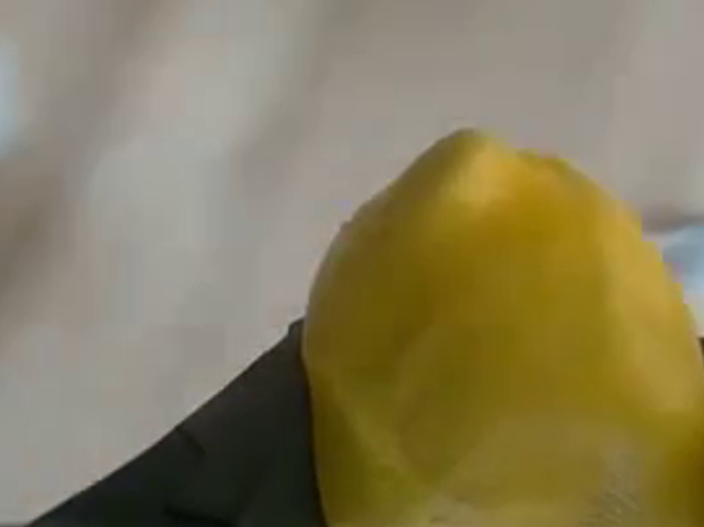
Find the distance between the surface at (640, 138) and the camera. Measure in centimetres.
33.0 cm.
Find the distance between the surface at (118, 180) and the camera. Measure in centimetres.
22.5 cm.
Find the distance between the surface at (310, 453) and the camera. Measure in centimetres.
8.3 cm.
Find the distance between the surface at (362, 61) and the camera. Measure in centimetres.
25.8 cm.
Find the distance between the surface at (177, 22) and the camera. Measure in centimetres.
22.8 cm.
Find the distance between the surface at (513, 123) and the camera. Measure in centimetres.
29.3 cm.
